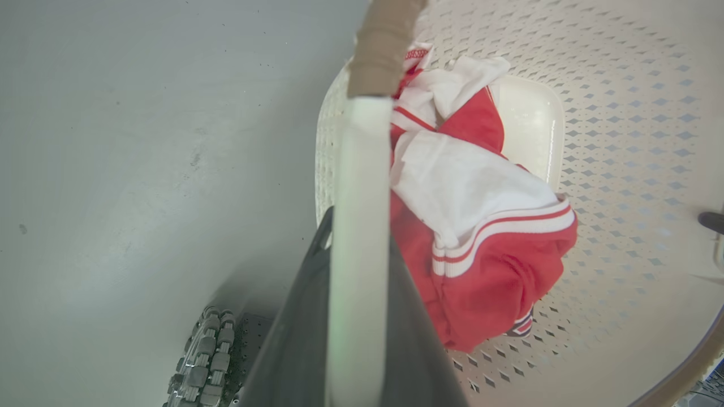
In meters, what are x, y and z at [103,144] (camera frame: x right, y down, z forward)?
(-0.337, -0.067, 0.349)

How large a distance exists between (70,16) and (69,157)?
0.178 m

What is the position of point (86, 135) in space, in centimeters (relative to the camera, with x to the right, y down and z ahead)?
(-35.9, -8.0, 34.5)

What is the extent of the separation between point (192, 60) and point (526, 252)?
439mm

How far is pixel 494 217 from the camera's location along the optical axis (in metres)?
0.183

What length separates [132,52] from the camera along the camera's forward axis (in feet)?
1.134

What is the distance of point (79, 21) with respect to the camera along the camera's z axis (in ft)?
1.055

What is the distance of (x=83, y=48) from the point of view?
1.083 feet

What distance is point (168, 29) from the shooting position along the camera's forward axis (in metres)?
0.351

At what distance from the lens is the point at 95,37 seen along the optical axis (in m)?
0.331

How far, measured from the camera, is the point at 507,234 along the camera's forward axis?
18.5 centimetres

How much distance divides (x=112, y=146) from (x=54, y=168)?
0.270 feet

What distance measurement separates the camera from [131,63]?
1.139 feet

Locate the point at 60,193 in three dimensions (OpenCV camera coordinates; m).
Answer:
(-0.395, -0.004, 0.344)

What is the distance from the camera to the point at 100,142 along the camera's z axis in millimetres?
348
